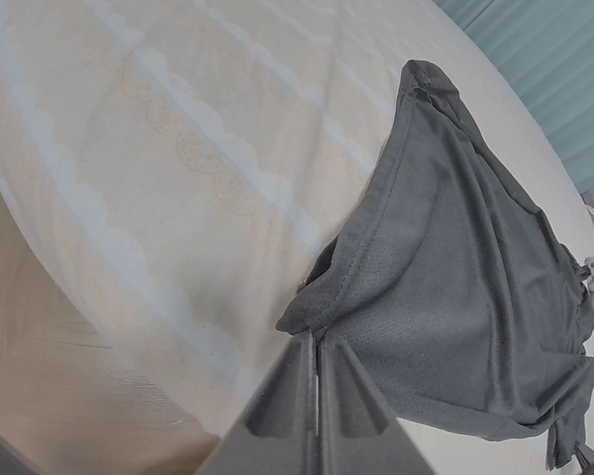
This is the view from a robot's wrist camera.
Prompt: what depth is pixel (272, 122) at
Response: 145 mm

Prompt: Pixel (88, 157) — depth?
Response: 99 mm

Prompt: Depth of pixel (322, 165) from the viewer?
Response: 152 mm

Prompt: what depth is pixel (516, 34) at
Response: 774 mm

